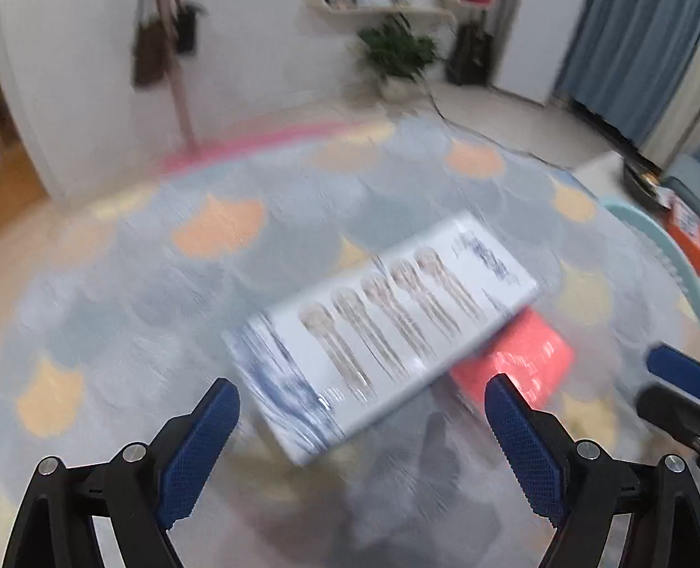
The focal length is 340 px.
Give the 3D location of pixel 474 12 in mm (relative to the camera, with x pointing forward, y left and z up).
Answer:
(1680, -821, 1862)

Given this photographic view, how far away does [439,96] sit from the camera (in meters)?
1.902

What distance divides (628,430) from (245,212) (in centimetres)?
27.1

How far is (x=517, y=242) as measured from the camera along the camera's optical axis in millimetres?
207

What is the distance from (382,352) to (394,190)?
131mm

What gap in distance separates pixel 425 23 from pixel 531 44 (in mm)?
805

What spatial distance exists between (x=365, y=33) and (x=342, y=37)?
0.127 meters

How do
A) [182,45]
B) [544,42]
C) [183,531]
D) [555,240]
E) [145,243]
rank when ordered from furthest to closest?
[544,42], [182,45], [555,240], [145,243], [183,531]

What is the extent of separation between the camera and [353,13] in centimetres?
135.0

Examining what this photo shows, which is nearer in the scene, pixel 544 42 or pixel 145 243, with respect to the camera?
pixel 145 243

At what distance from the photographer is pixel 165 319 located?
0.161m

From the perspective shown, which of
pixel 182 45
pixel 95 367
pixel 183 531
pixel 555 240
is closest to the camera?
pixel 183 531

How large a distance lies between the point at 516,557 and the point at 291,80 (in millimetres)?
1841

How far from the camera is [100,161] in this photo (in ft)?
3.786

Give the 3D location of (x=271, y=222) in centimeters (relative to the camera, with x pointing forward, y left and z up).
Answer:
(19.8, 4.6, 3.7)

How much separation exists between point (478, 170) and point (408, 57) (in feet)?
5.464

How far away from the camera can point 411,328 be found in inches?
5.13

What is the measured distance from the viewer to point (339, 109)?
1.663 m

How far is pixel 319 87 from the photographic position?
1.619 m

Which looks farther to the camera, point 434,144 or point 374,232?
point 434,144

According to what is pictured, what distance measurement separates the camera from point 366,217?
8.11 inches

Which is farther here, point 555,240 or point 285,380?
point 555,240

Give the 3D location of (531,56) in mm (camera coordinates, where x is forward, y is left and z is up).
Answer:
(1772, -1253, 1620)
